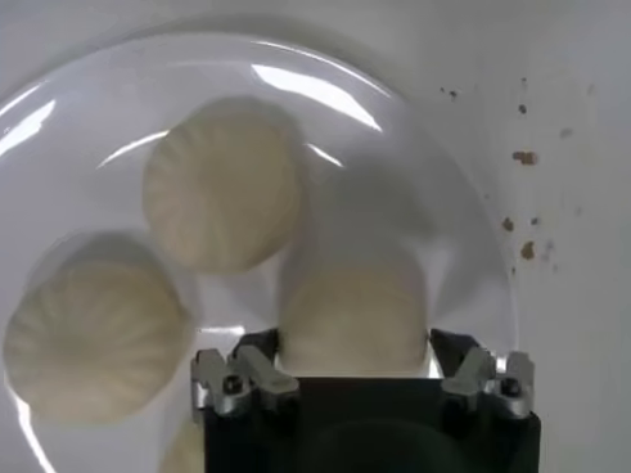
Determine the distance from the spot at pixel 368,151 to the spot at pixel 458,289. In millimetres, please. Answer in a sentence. The distance from the spot at pixel 368,151 to the spot at pixel 458,289 is 95 millimeters.
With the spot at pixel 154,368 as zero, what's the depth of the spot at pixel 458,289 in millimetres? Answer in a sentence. The spot at pixel 458,289 is farther from the camera than the spot at pixel 154,368 by 33 millimeters.
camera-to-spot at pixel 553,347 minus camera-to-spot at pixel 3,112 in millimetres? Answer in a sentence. Subtracting the depth of the spot at pixel 3,112 from that of the spot at pixel 553,347 gives 34 millimeters.
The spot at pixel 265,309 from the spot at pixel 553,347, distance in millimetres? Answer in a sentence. The distance of the spot at pixel 265,309 from the spot at pixel 553,347 is about 175 millimeters.
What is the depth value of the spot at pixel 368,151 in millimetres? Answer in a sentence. In camera coordinates, the spot at pixel 368,151 has a depth of 236 millimeters.
